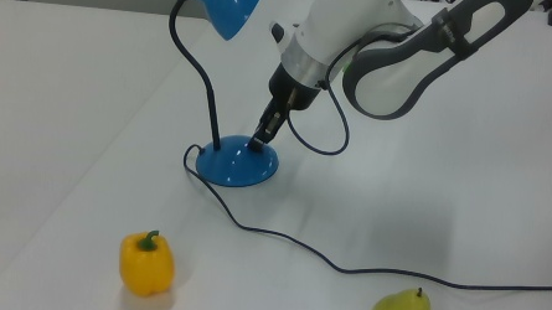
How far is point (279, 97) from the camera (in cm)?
113.6
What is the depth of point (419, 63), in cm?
94.7
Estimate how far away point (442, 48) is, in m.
0.932
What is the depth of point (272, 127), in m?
1.153
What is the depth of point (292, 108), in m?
1.142
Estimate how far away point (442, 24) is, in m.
0.919
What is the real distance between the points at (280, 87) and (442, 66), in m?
0.264
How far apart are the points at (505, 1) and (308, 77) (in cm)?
29.8
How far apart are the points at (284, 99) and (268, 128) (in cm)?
5.1
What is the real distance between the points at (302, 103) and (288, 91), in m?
0.031
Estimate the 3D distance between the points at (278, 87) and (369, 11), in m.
0.187
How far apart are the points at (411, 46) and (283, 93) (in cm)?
24.1
